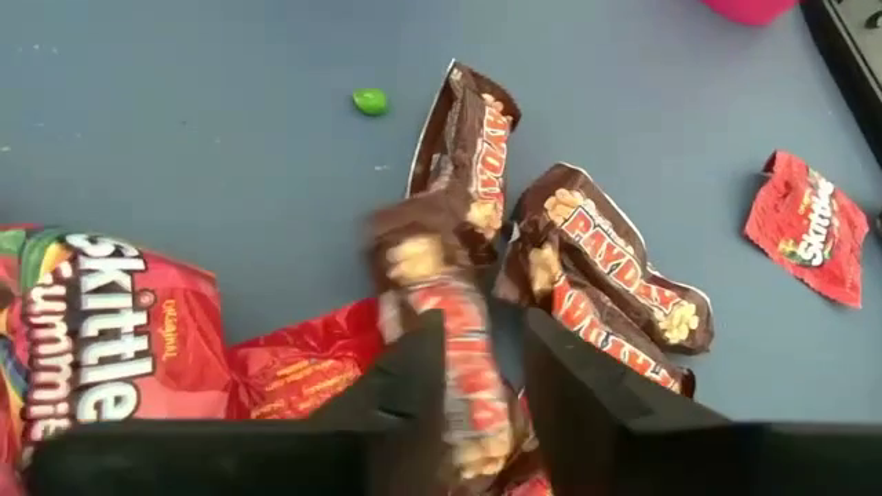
Pushing the red candy wrapper at 806,228 in a straight line until it touches the dark brown Payday bar at 460,153: which way does the red candy wrapper at 806,228 travel in the camera's view, right or left?
A. left
B. right
Answer: A.
Which way, left or right, should the red candy wrapper at 806,228 be pushed, as seen from the camera, to bring it to the middle of the picture?
A. left
B. right
Answer: A.
